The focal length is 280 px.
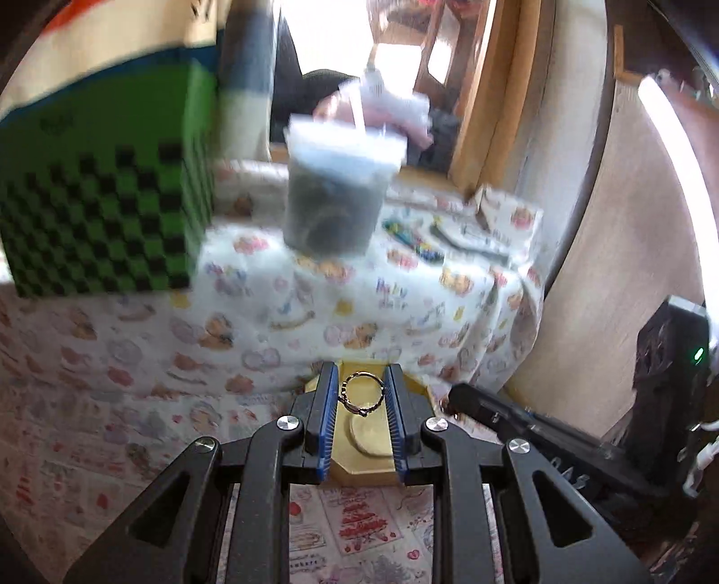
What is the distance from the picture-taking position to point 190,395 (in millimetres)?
229

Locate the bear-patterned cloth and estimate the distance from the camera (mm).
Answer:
(405, 288), 232 mm

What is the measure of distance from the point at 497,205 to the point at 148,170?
1.256 feet

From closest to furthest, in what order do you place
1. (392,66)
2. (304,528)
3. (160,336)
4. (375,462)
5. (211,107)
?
(211,107)
(304,528)
(160,336)
(375,462)
(392,66)

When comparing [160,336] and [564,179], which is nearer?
[160,336]

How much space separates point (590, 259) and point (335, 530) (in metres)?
0.394

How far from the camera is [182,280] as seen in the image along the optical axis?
0.473ft

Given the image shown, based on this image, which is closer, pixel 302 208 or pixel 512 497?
pixel 512 497

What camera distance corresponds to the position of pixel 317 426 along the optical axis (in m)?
0.077

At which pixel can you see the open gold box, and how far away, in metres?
[360, 449], 0.228 metres

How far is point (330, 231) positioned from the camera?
0.204 metres

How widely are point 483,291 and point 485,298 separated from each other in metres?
0.018

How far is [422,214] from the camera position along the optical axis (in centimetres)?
32.6

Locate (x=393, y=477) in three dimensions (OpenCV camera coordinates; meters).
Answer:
(0.030, 0.144, 0.190)

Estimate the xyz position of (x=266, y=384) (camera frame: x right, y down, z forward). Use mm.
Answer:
(-91, 84, 256)

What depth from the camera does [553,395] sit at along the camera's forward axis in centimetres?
29.8

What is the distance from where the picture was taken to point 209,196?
0.652 ft

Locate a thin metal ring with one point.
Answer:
(363, 392)

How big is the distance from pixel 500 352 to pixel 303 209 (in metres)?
0.355

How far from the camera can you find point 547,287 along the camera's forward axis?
1.049ft
